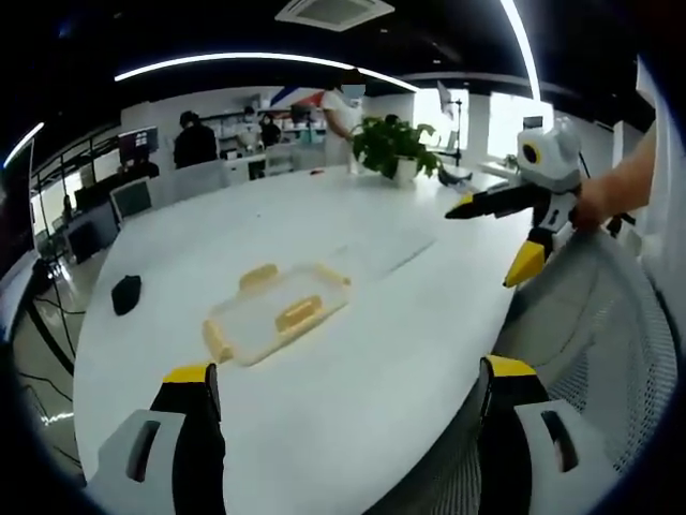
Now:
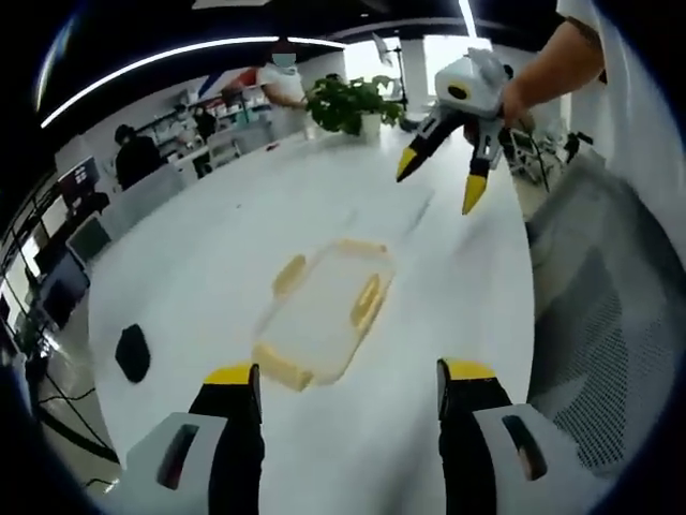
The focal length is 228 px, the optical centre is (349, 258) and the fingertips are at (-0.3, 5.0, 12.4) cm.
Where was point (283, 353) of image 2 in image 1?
[224, 333]
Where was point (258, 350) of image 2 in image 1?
[207, 323]
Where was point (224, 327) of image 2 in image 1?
[197, 301]
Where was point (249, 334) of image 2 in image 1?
[208, 311]
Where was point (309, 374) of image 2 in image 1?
[229, 354]
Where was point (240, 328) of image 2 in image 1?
[207, 306]
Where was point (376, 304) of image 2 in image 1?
[312, 321]
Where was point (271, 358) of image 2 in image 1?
[211, 331]
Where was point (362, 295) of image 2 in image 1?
[293, 308]
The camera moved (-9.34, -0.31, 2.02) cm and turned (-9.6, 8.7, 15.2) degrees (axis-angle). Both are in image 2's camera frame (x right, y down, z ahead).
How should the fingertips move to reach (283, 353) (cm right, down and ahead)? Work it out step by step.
Same point in image 1: (224, 333)
Lens distortion: too large to triangulate
Estimated depth ≈ 20.8 cm
Right of the camera ≈ -6.6 cm
Down from the camera ≈ 9.5 cm
From the fingertips = (right, down, depth) - fingertips = (-6.6, 9.5, 20.8) - (-0.3, 5.0, 12.4) = (-6.3, 4.5, 8.4) cm
Between the fingers? no
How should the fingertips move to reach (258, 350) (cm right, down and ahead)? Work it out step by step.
Same point in image 1: (207, 323)
Lens distortion: too large to triangulate
Estimated depth ≈ 19.8 cm
Right of the camera ≈ -8.8 cm
Down from the camera ≈ 9.0 cm
From the fingertips = (right, down, depth) - fingertips = (-8.8, 9.0, 19.8) - (-0.3, 5.0, 12.4) = (-8.5, 4.0, 7.4) cm
Between the fingers? no
